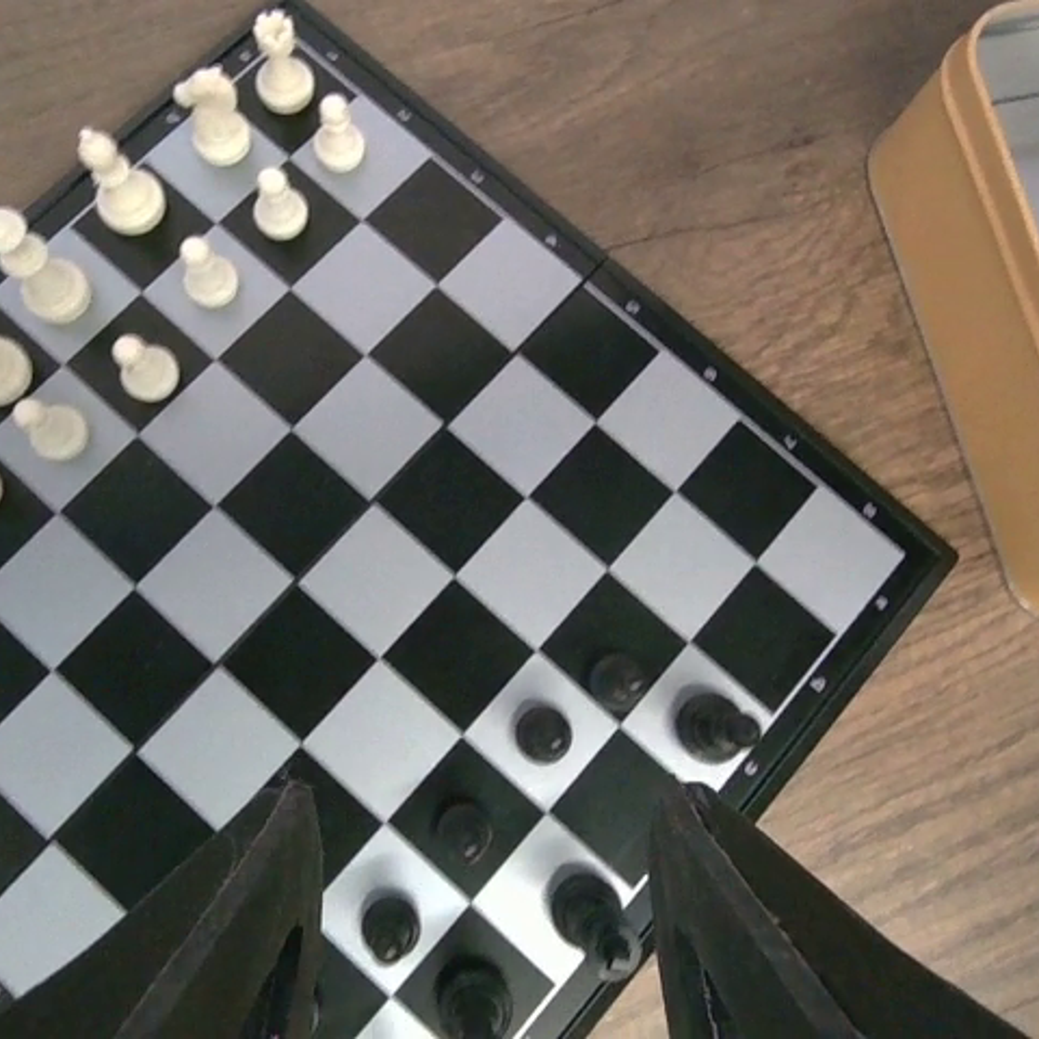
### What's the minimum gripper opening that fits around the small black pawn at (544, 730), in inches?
0.6 inches

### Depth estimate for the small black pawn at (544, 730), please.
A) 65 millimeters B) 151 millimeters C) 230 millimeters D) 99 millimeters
C

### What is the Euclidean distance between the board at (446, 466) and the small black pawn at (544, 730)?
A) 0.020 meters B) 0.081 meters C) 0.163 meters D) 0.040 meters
B

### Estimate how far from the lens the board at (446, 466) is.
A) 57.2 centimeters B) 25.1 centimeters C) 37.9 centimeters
B

